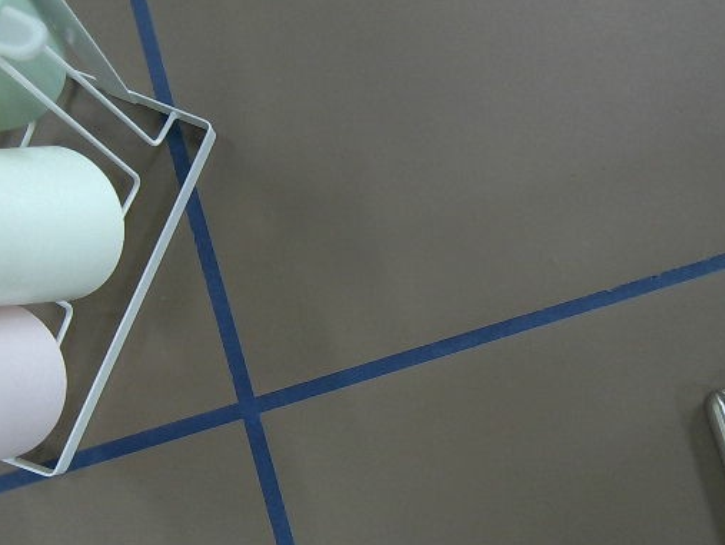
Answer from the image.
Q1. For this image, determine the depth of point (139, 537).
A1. approximately 38.2 centimeters

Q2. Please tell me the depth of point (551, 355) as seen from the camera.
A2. approximately 40.4 centimeters

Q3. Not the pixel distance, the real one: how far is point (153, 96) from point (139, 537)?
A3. approximately 26.9 centimeters

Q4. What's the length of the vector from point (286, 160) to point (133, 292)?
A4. approximately 12.4 centimeters

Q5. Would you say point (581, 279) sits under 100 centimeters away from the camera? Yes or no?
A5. yes

